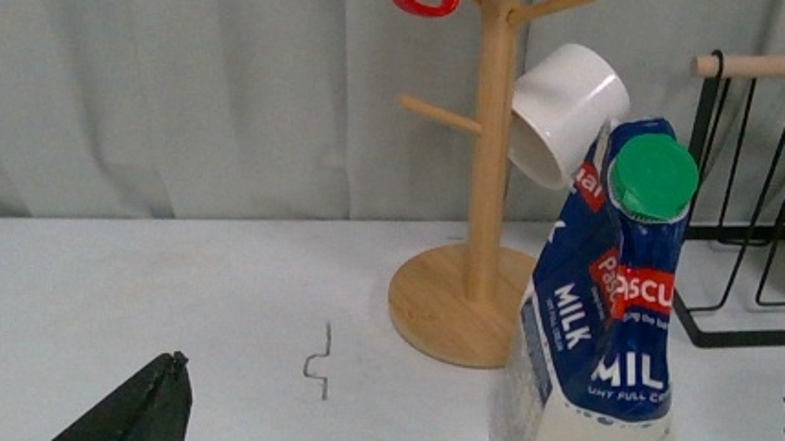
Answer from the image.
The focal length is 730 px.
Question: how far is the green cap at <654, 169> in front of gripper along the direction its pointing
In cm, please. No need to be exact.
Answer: 15 cm

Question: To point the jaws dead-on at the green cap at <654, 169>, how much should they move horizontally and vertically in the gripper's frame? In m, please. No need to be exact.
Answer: Right 0.08 m, down 0.05 m

